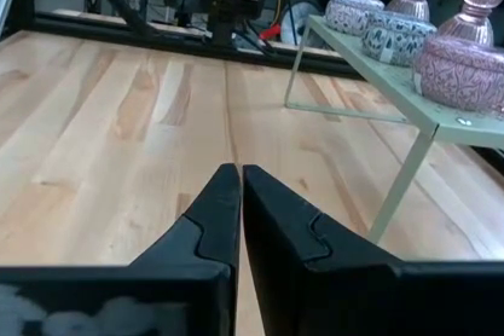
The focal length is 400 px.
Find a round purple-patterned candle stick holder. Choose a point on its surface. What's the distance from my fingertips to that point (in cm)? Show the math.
Where the fingertips would meet: at (249, 186), depth ≈ 10.9 cm
Round purple-patterned candle stick holder: at (463, 70), depth ≈ 26.6 cm
Ahead = object depth − fingertip depth = 26.6 − 10.9 = 15.7 cm
Right of the fingertips ≈ 16.1 cm
Down from the fingertips ≈ -5.1 cm
Total distance = √(ahead² + right² + down²) = √(15.7² + 16.1² + (-5.1)²) = 23.1 cm
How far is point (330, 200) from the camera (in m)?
0.40
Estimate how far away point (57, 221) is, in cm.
31.0
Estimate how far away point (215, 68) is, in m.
0.70
